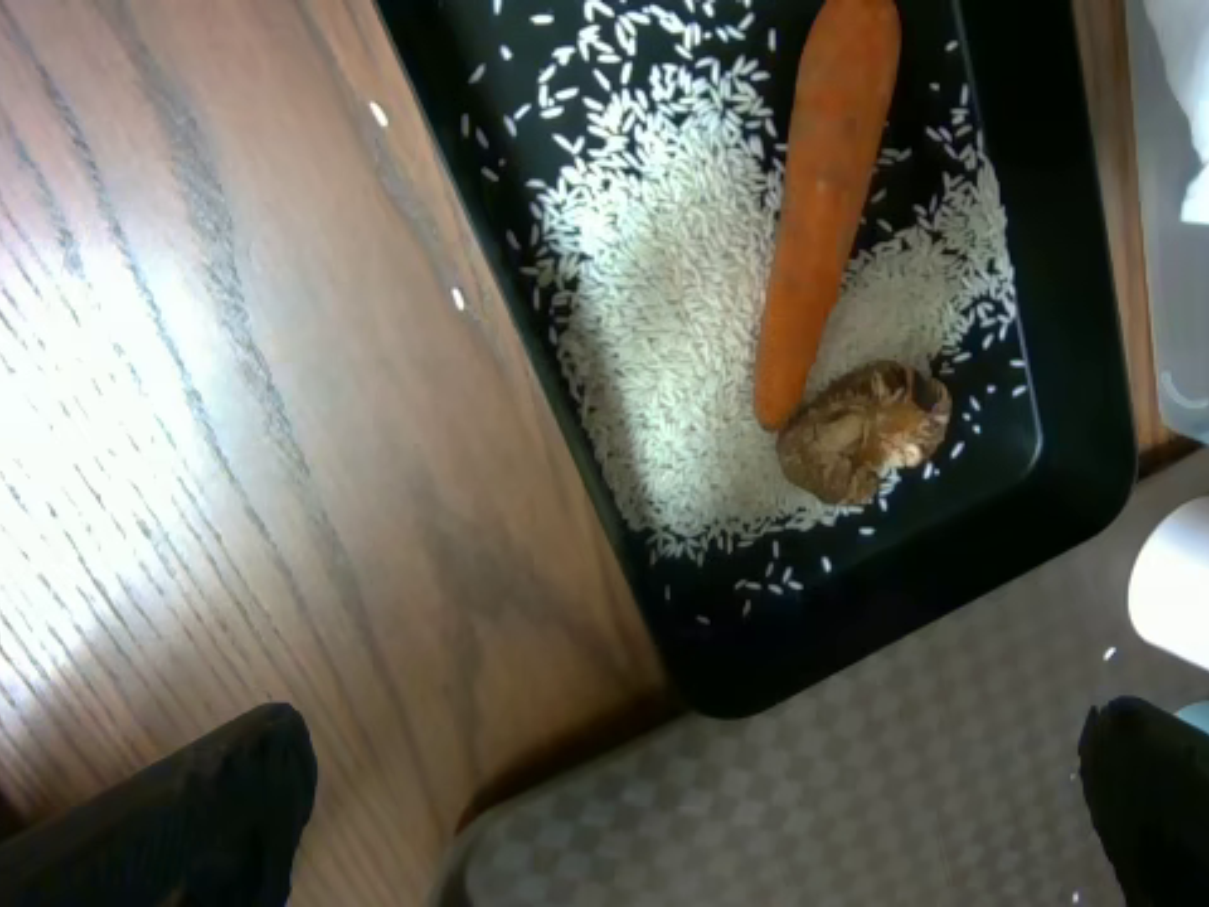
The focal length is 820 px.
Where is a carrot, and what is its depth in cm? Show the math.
Position in the image: (855, 41)
Endpoints: (783, 204), (857, 221)
Span in pixels = sqrt((857 - 783)^2 + (221 - 204)^2) = 76 px
Physical span: about 2.3 cm
Distance = focal length * physical span / span in pixels = 820 * 2.3 / 76 = 24.8 cm
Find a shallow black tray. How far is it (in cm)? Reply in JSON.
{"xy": [1016, 502], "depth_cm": 32.9}
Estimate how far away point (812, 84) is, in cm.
24.0
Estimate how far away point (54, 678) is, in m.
0.244
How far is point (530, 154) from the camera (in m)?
0.239
